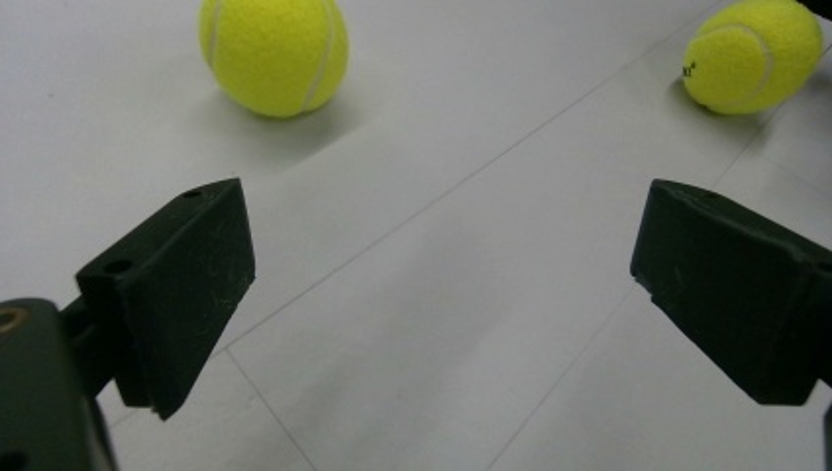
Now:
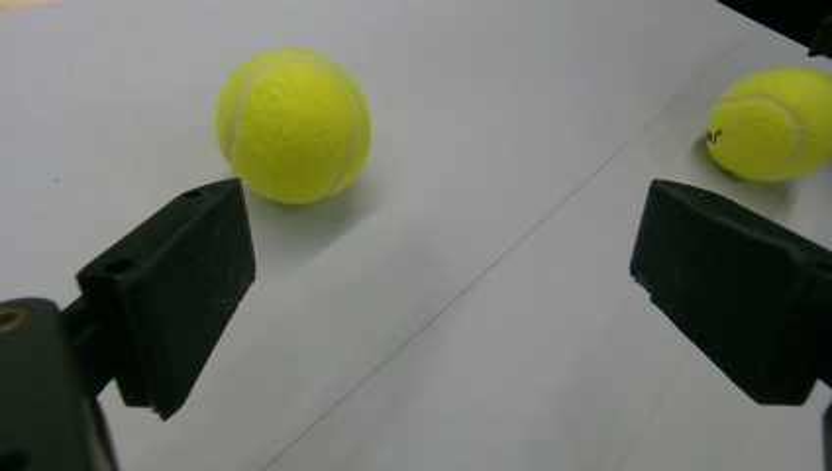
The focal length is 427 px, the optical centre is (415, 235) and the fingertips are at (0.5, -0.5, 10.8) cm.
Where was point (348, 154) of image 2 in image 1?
[325, 69]
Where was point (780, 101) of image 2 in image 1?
[749, 26]
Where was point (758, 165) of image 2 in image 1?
[730, 94]
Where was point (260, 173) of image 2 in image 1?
[239, 74]
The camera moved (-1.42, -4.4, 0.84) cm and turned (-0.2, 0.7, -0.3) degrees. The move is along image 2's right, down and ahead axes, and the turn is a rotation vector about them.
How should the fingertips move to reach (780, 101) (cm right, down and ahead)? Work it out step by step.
Same point in image 1: (749, 26)
Lens distortion: small
Corrected for the turn = (749, 26) rotated by (0.2, -0.7, 0.3) degrees = (742, 28)
Shift in y = 28 - 101 = -73 px
Pixels from centre = 28 - 235 = -207 px
Depth = (focal length × move down - pixels from centre × move ahead) / shift = (427 × (-4.4) - (-207) × 0.84) / (-73) = (-1878.8 - (-173.88)) / (-73) = -1704.92 / (-73) = 23.4 cm
Right of the camera ≈ 20.2 cm
Down from the camera ≈ -7.5 cm
From the fingertips = (right, down, depth) - fingertips = (20.2, -7.5, 23.4) - (0.5, -0.5, 10.8) = (19.7, -7.0, 12.6) cm
Between the fingers? no
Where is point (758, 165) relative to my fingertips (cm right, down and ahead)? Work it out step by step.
Same point in image 1: (730, 94)
Lens distortion: small
Corrected for the turn = (730, 94) rotated by (0.2, -0.7, 0.3) degrees = (723, 95)
Shift in y = 95 - 165 = -70 px
Pixels from centre = 95 - 235 = -140 px
Depth = (focal length × move down - pixels from centre × move ahead) / shift = (427 × (-4.4) - (-140) × 0.84) / (-70) = (-1878.8 - (-117.6)) / (-70) = -1761.2 / (-70) = 25.2 cm
Right of the camera ≈ 20.5 cm
Down from the camera ≈ -4.2 cm
From the fingertips = (right, down, depth) - fingertips = (20.5, -4.2, 25.2) - (0.5, -0.5, 10.8) = (20.0, -3.7, 14.4) cm
Between the fingers? no
